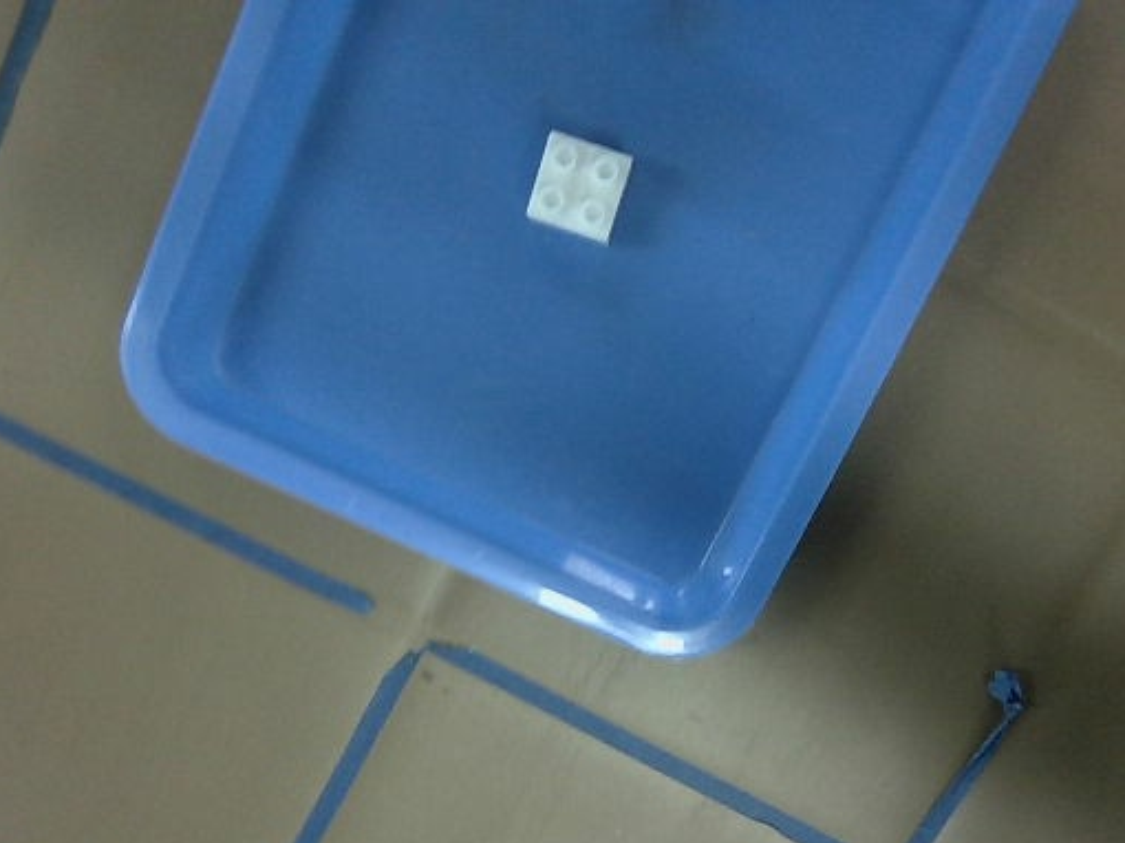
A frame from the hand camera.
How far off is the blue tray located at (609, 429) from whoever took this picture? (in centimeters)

Close to 41.7 centimeters.

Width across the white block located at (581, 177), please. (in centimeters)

I'd say 3.2 centimeters.

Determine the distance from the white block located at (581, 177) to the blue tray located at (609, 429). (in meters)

roughly 0.098 meters

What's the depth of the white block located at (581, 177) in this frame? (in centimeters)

Roughly 37.8 centimeters from the viewpoint.

